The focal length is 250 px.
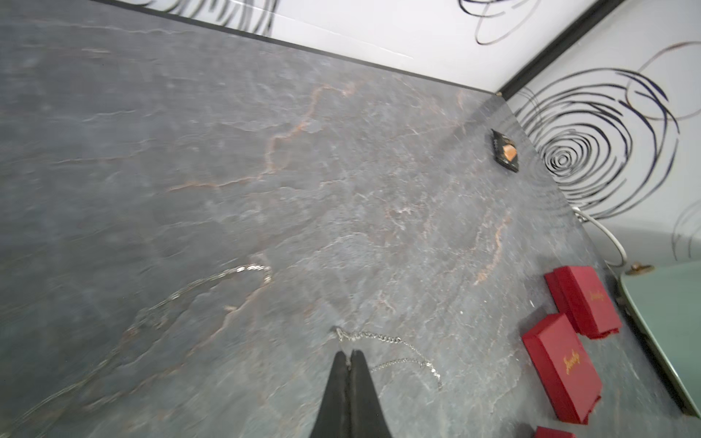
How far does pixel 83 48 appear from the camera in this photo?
0.189 meters

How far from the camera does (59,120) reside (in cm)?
16.4

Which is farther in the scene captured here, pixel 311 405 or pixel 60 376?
pixel 311 405

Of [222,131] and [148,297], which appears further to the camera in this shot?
[222,131]

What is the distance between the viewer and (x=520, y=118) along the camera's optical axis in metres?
0.647

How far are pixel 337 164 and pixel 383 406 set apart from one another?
209 mm

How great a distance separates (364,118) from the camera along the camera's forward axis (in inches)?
12.51

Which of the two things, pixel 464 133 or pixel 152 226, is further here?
pixel 464 133

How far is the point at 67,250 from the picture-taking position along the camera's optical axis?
0.141 m

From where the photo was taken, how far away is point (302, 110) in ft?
0.891

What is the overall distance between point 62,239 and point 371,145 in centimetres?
27.1

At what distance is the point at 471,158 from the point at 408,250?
24.2 cm

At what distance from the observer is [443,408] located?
21.2 cm

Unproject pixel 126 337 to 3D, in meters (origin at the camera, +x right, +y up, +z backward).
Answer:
(-0.125, -0.062, -0.138)

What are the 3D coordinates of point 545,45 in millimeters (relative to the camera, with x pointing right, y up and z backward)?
(448, 373, -556)

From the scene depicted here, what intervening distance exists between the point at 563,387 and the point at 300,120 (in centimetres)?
39.2

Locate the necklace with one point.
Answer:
(390,341)

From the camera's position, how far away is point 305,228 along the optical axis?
21.7 centimetres
